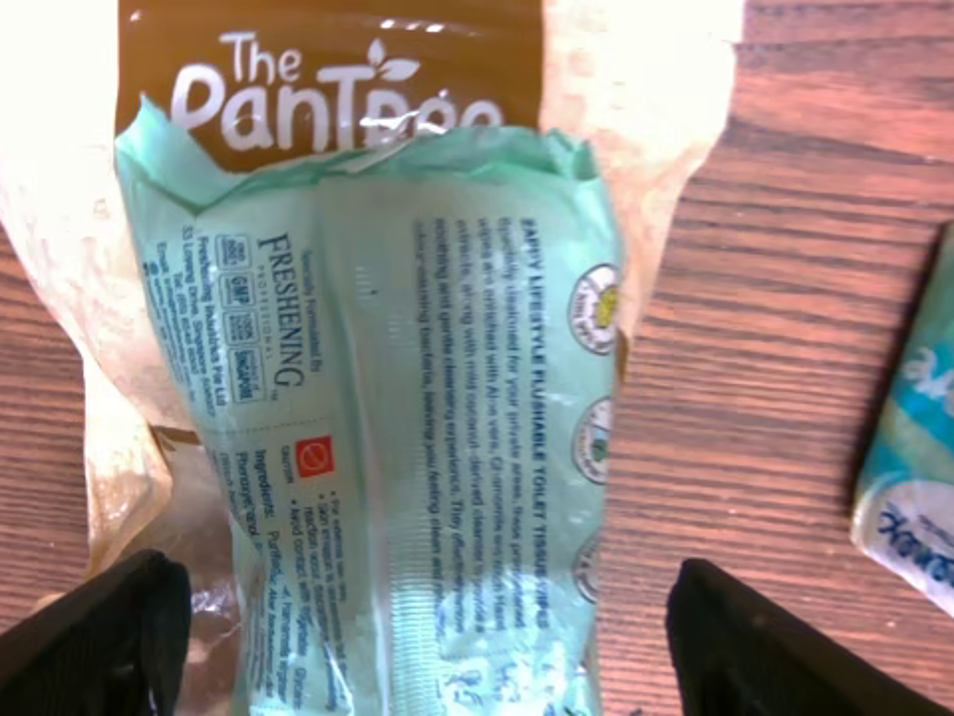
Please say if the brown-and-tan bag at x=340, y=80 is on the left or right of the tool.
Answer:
Left
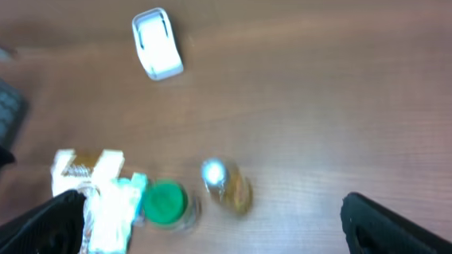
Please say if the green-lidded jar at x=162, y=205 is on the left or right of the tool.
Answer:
Left
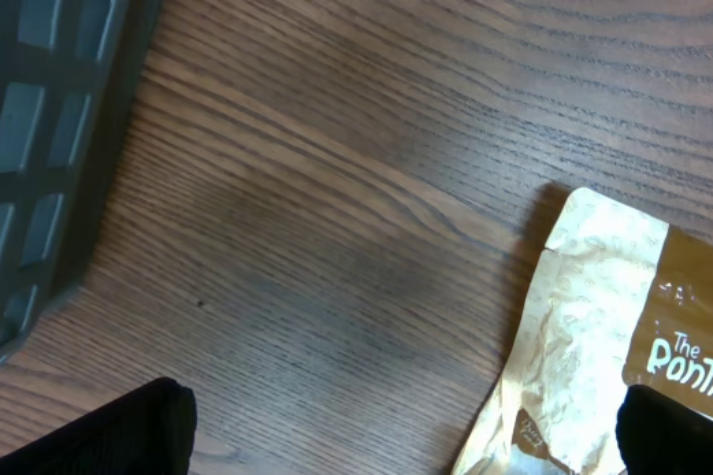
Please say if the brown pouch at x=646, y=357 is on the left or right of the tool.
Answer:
Right
